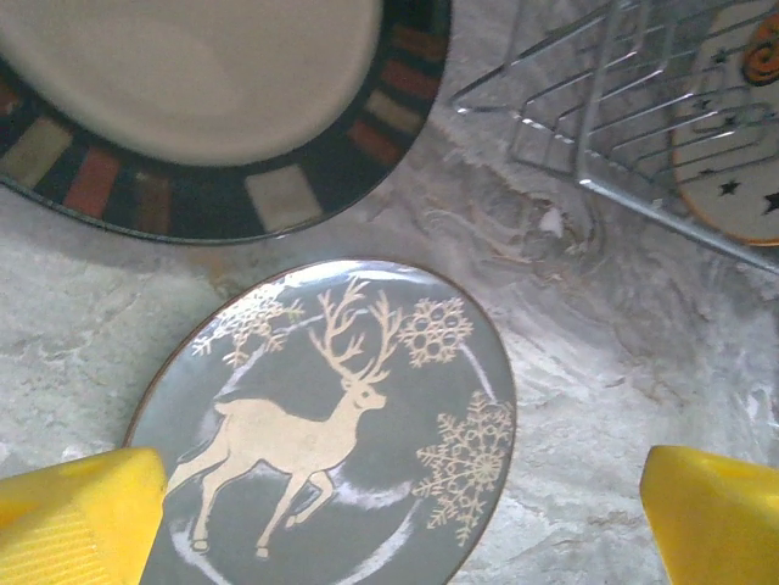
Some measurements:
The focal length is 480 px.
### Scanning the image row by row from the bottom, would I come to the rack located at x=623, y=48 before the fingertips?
No.

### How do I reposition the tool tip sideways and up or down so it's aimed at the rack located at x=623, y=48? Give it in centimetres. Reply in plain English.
15.3 cm right and 8.4 cm up in the end effector's frame.

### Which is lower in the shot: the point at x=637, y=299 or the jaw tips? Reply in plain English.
The jaw tips are lower in the shot.

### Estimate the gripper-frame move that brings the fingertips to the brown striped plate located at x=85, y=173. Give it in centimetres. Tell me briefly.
Roughly 11.4 cm left, 3.7 cm up and 10.2 cm forward.

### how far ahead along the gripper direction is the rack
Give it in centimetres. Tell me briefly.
About 30.1 cm, forward only.

